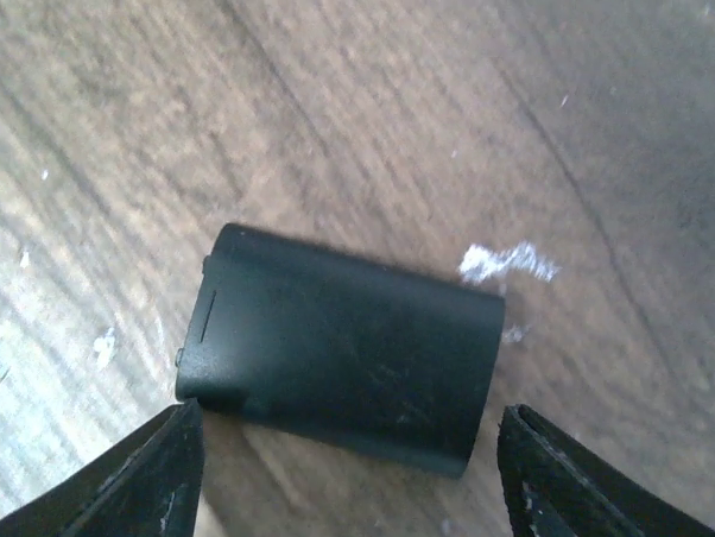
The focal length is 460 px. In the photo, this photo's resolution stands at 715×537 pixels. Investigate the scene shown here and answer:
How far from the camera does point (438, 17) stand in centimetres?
10.7

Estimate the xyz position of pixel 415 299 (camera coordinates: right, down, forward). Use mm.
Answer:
(12, 7, 97)

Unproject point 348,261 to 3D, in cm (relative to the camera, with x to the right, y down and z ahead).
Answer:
(-0.2, -0.1, 9.9)

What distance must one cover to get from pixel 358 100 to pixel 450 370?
0.063 m

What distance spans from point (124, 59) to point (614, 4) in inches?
4.53

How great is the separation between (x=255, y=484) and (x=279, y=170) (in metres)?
0.069

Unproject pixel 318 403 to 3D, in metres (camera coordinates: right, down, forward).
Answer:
(-0.008, 0.027, 0.094)

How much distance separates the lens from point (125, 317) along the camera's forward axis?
99 mm

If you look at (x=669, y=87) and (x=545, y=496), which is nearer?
(x=545, y=496)

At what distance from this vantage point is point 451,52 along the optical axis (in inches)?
4.20

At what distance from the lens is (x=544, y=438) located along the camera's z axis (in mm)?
75

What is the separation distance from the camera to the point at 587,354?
10.7 centimetres

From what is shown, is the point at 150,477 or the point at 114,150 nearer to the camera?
the point at 150,477

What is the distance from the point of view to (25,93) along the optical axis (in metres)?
0.099

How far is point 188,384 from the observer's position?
95mm

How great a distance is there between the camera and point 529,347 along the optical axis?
0.106 meters

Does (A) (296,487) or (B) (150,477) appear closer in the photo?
(B) (150,477)

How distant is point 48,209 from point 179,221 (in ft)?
0.093

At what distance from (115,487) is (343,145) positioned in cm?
7.7

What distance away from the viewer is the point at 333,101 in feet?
0.342

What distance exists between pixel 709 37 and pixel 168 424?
0.490 ft
